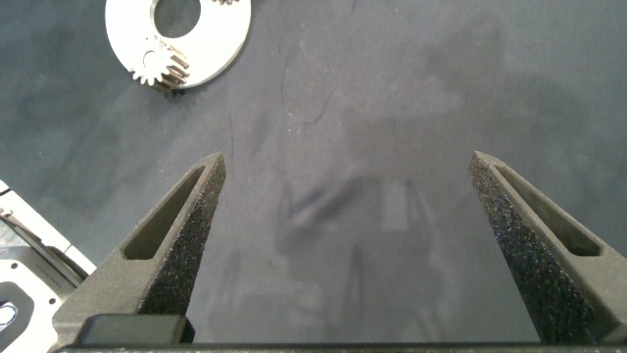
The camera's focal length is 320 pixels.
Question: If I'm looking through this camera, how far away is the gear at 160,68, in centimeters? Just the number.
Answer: 27.7

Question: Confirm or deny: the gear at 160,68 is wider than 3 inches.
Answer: no

